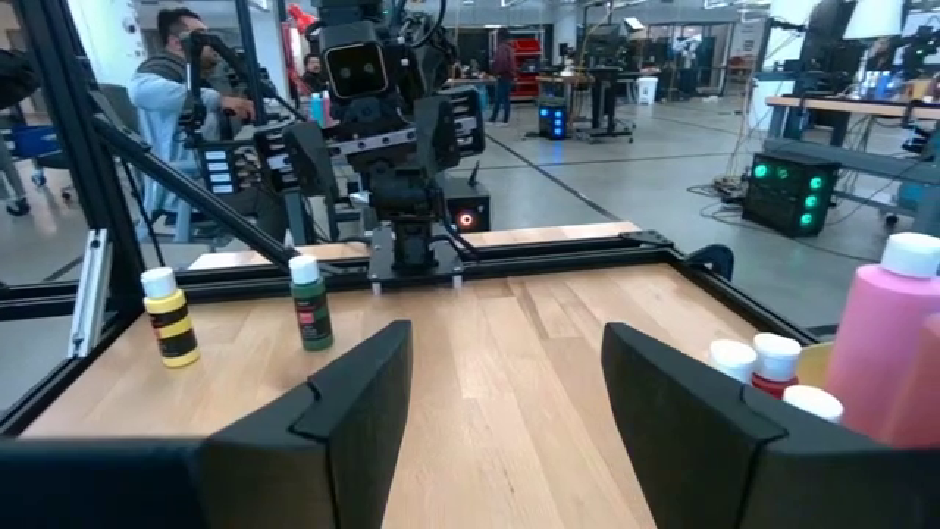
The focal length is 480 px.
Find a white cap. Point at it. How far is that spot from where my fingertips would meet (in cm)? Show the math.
Where the fingertips would meet: at (514, 342), depth ≈ 10.9 cm
White cap: at (912, 249), depth ≈ 30.4 cm
Ahead = object depth - fingertip depth = 30.4 - 10.9 = 19.5 cm
Right of the fingertips ≈ 27.5 cm
Down from the fingertips ≈ -2.6 cm
Distance = √(ahead² + right² + down²) = √(19.5² + 27.5² + (-2.6)²) = 33.8 cm
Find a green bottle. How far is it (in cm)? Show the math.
Location: (309, 288)
Edges: (302, 256), (320, 350)
Size in the image = √((320 - 302)² + (350 - 256)²) = 96 px
True size ≈ 10.4 cm
Depth = focal length · true size / size in the image = 480 · 10.4 / 96 = 52.0 cm
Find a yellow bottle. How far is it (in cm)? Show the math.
Location: (165, 301)
Edges: (154, 270), (185, 365)
Size in the image = √((185 - 154)² + (365 - 270)²) = 100 px
True size ≈ 10.2 cm
Depth = focal length · true size / size in the image = 480 · 10.2 / 100 = 49.0 cm
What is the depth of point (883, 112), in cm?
256.8
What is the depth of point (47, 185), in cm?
463.2
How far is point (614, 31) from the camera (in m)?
5.334
